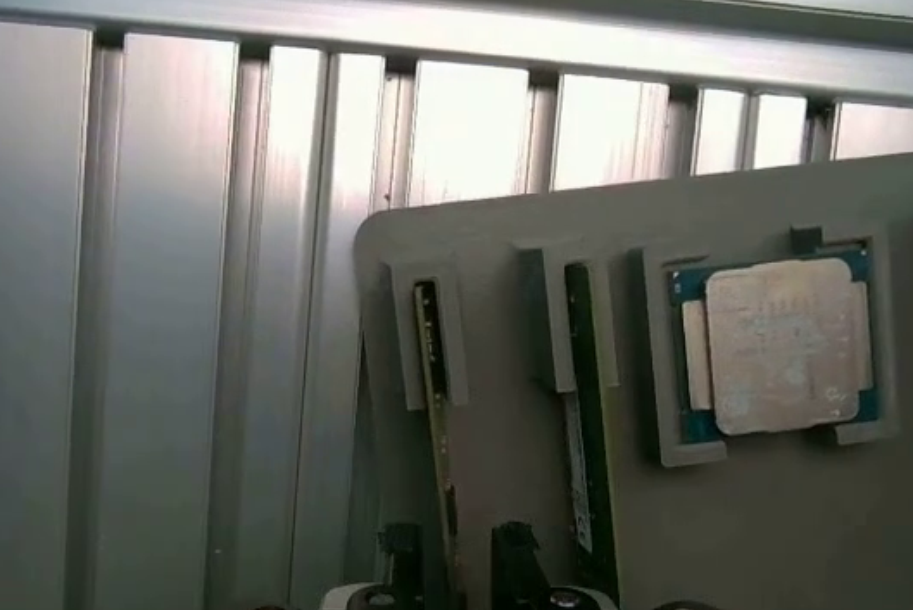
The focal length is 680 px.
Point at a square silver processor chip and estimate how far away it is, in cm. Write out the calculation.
Location: (786, 320)
Endpoints: (782, 261), (795, 428)
Apparent size = sqrt((795 - 782)^2 + (428 - 261)^2) = 168 px
True size ≈ 4.3 cm
Distance = focal length * true size / apparent size = 680 * 4.3 / 168 = 17.4 cm
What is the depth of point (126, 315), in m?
0.189
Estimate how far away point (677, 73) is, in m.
0.189
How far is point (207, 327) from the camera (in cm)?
18.9
